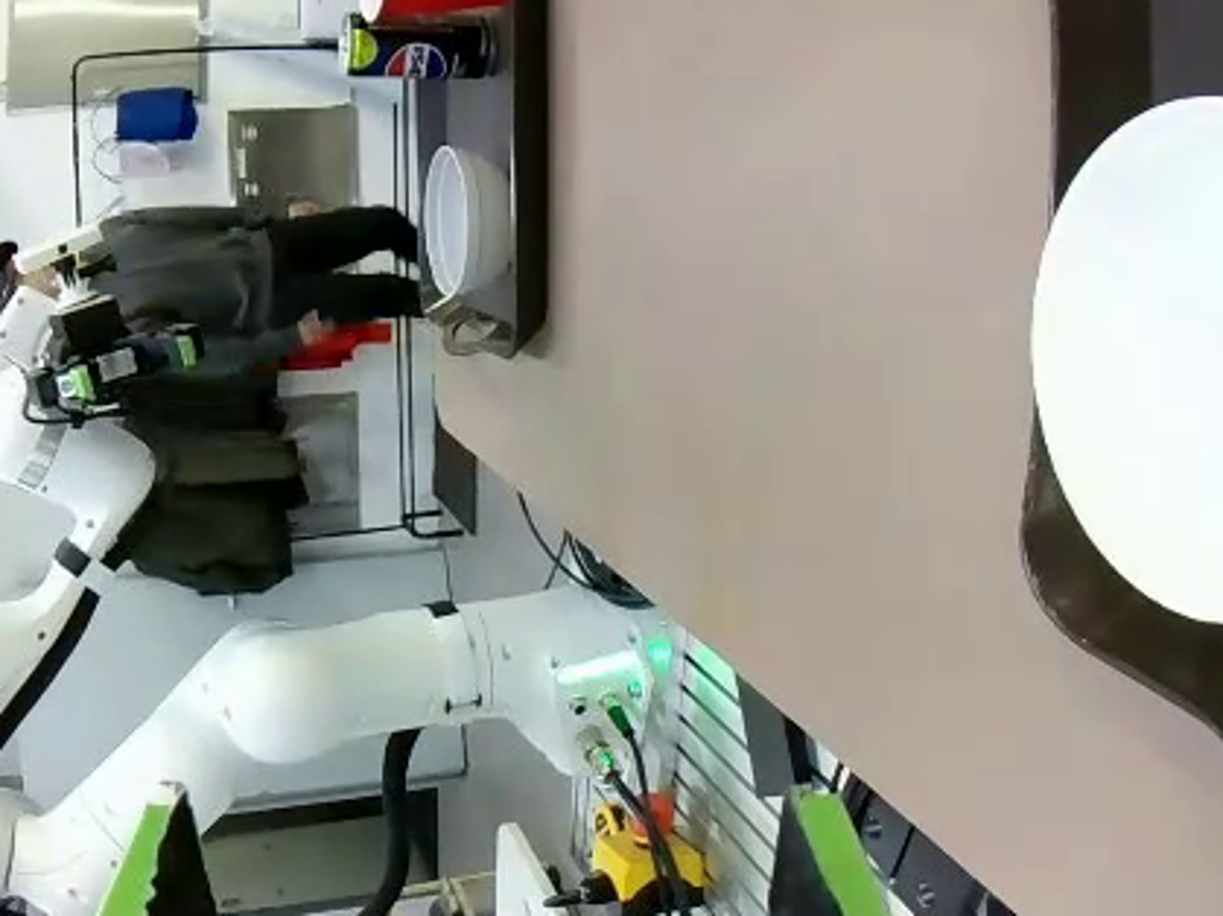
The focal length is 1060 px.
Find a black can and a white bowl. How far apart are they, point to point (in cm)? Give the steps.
Black can: at (375, 51), depth ~ 73.7 cm
White bowl: at (465, 191), depth ~ 73.2 cm
Offset across the image ~ 13.4 cm
Depth offset = 73.7 - 73.2 = 0.5 cm
Straight-line distance = sqrt(offset across the image**2 + depth offset**2) = sqrt(13.4**2 + 0.5**2) = 13.4 cm
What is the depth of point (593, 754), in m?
0.944
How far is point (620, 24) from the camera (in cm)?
57.3
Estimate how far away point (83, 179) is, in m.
4.382
